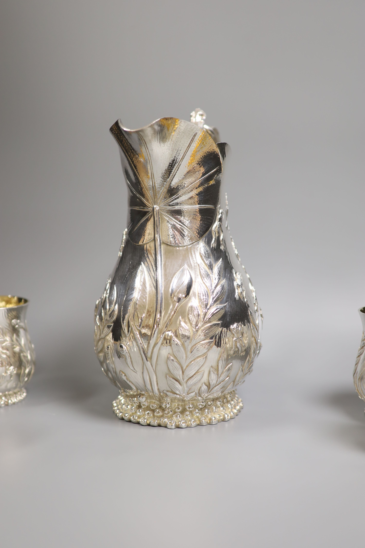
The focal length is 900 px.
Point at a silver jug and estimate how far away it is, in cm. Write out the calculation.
Position in the image: (175, 284)
Opposite edges: (173, 118), (180, 427)
Apparent span = sqrt((180 - 173)^2 + (427 - 118)^2) = 309 px
Actual span: about 22.3 cm
Distance = focal length * actual span / apparent span = 900 * 22.3 / 309 = 65.0 cm
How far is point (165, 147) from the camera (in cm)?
62.8
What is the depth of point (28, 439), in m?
0.650
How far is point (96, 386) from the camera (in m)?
0.755
